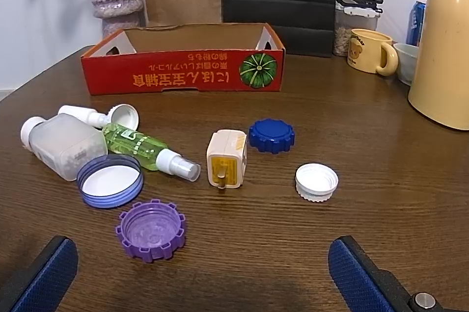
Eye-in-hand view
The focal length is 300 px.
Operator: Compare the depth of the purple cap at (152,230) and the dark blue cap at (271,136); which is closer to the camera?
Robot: The purple cap.
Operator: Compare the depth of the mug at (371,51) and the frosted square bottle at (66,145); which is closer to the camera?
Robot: The frosted square bottle.
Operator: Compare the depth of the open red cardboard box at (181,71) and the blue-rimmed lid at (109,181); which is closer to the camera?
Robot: The blue-rimmed lid.
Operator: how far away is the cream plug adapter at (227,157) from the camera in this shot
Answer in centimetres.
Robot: 26.3 cm.
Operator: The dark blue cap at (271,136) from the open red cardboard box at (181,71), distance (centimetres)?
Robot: 19.6 cm.
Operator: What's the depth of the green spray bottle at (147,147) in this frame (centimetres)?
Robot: 29.5 cm.
